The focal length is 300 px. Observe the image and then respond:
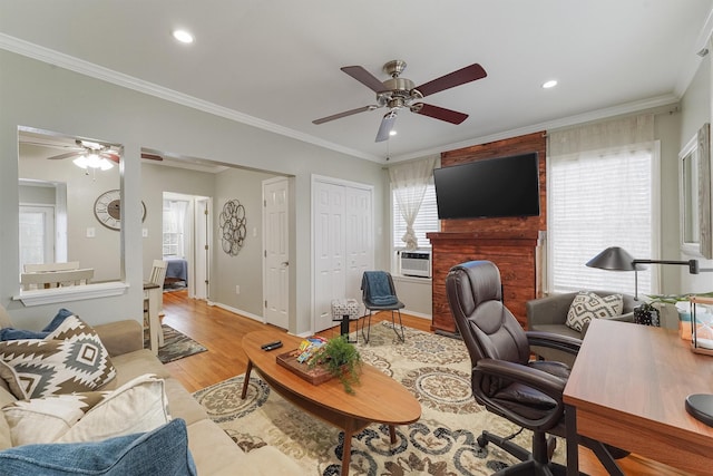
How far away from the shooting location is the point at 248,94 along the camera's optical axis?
273 cm

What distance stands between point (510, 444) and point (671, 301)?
1.20 m

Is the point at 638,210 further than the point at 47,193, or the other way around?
the point at 47,193

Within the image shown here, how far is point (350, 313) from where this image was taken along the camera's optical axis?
3689mm

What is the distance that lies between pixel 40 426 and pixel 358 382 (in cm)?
135

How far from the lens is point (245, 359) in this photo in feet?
10.3

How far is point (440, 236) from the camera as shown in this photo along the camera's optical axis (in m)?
3.94

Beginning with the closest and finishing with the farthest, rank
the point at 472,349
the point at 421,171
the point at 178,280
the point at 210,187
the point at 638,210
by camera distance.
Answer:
the point at 472,349, the point at 638,210, the point at 421,171, the point at 210,187, the point at 178,280

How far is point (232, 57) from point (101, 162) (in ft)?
8.16

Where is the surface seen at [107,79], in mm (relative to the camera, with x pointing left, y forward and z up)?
(1990, 2365, 1264)

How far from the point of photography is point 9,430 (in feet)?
2.61

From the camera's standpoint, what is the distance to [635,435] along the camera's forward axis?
893mm

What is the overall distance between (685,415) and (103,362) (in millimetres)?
2498

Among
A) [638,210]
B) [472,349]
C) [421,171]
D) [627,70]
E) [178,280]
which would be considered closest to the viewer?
[472,349]

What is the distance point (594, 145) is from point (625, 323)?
89.7 inches

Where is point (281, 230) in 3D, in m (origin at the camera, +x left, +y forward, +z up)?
(1.04, 4.10, 0.11)

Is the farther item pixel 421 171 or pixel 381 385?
pixel 421 171

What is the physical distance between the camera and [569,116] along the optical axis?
3.28 metres

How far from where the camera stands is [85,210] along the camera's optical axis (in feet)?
14.8

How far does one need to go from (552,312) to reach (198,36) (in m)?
3.74

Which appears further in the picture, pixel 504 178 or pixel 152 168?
pixel 152 168

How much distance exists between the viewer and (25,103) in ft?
6.73

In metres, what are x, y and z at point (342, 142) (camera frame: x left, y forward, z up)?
(0.19, 4.11, 1.33)
